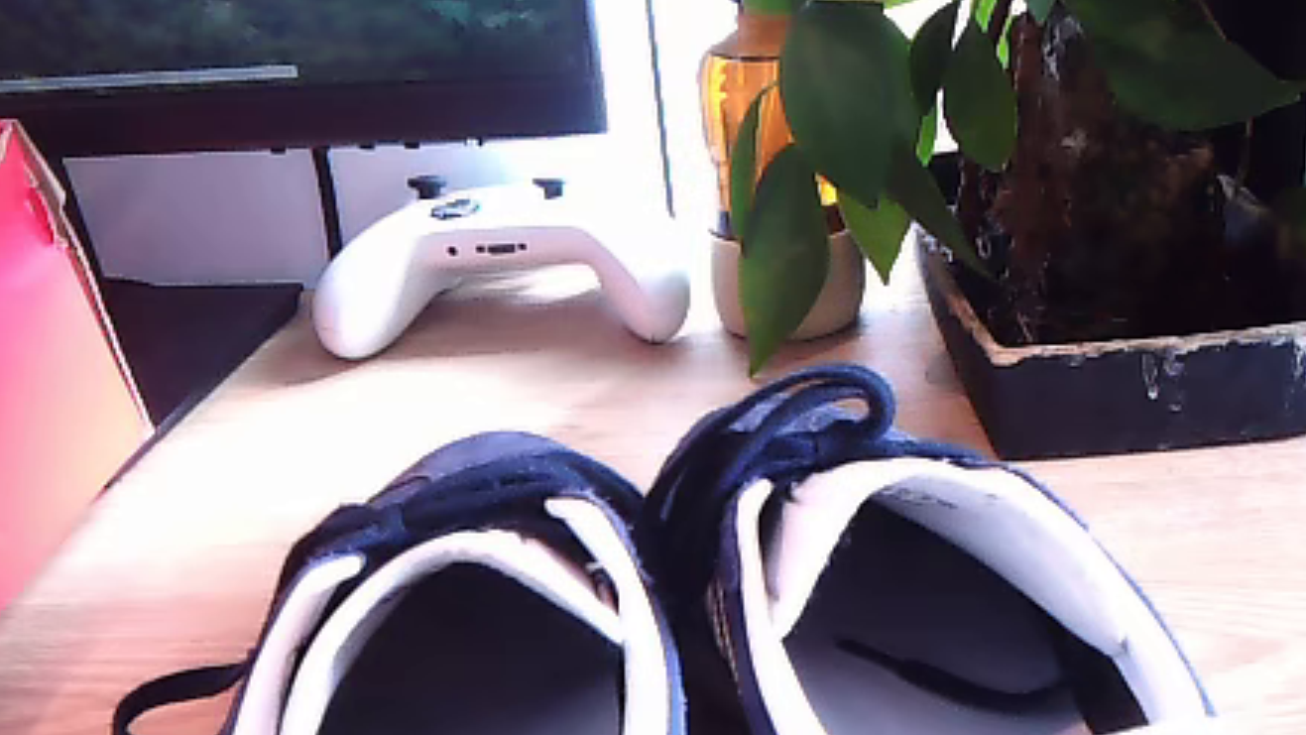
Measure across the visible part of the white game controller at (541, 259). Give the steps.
True span ~ 14.7 cm
Edges: (325, 272), (682, 252)
Span in the image = sqrt((682 - 325)**2 + (272 - 252)**2) = 358 px
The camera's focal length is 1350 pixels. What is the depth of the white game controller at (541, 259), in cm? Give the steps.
Depth = focal length * true span / span in the image = 1350 * 14.7 / 358 = 55.4 cm
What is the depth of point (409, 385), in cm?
53.8
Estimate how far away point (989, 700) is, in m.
0.315
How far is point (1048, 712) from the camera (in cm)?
30.5
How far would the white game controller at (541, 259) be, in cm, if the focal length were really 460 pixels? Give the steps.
Depth = focal length * true span / span in the image = 460 * 14.7 / 358 = 18.9 cm
